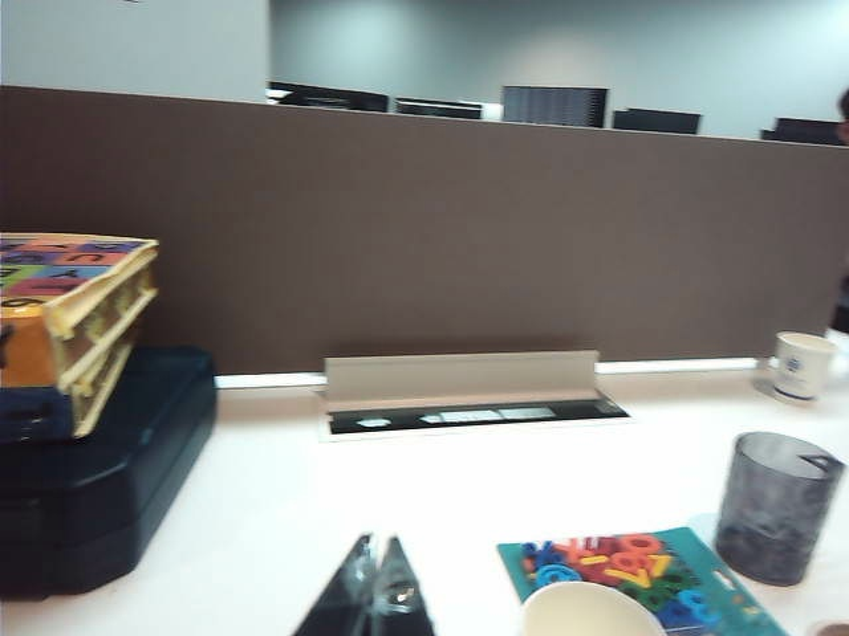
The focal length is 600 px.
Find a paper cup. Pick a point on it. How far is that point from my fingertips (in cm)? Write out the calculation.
Where the fingertips would meet: at (376, 560), depth: about 9.5 cm
Paper cup: at (576, 608), depth: about 34.2 cm
Forward = object depth - fingertip depth = 34.2 - 9.5 = 24.7 cm
Right of the fingertips: about 8.9 cm
Down from the fingertips: about 12.6 cm
Distance = sqrt(forward^2 + right^2 + down^2) = sqrt(24.7^2 + 8.9^2 + 12.6^2) = 29.1 cm
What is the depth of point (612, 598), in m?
0.337
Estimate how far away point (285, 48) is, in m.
4.805
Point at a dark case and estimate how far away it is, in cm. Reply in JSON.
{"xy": [84, 502], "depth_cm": 40.7}
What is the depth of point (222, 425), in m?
0.671
